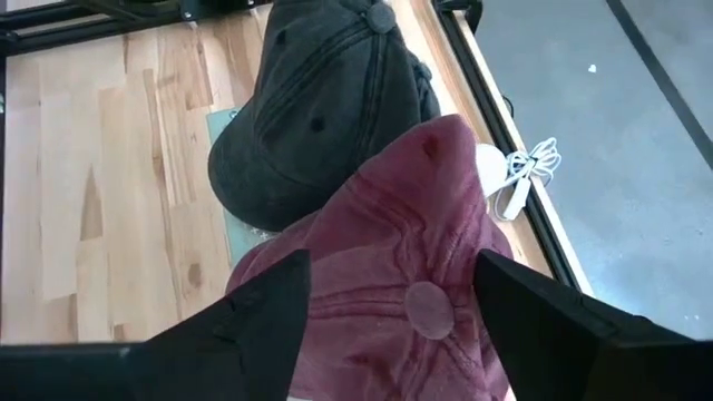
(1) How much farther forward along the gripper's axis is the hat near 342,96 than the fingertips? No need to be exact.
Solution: 0.14 meters
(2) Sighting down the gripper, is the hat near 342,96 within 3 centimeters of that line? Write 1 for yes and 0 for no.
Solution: 0
